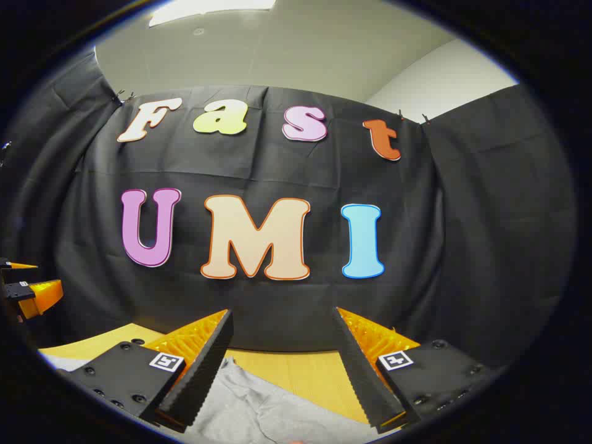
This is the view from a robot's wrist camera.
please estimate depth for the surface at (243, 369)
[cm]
42.9 centimeters
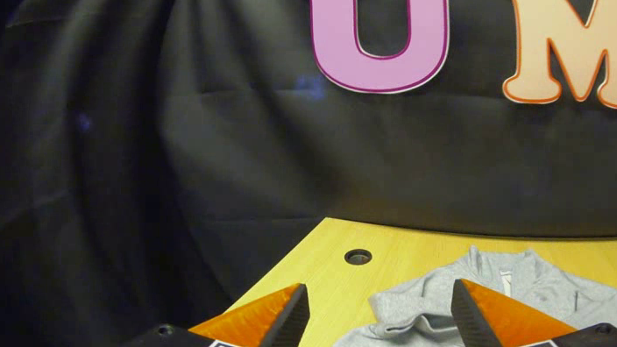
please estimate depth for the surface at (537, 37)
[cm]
31.3 centimeters
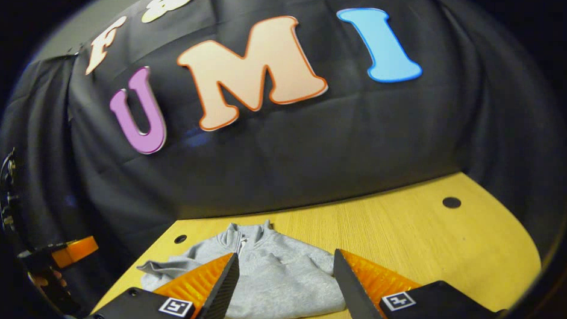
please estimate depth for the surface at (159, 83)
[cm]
50.6 centimeters
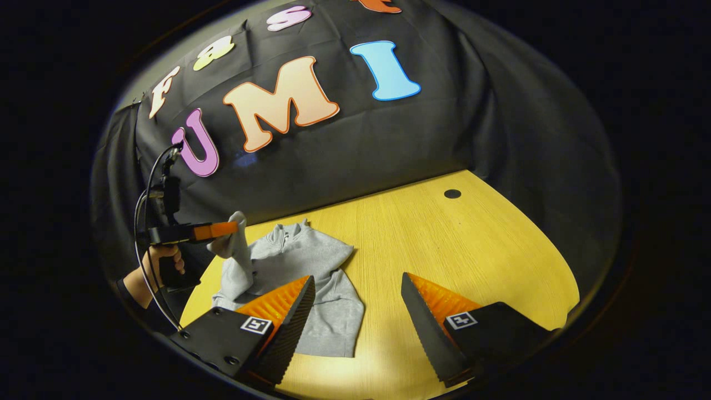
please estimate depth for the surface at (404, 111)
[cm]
49.6 centimeters
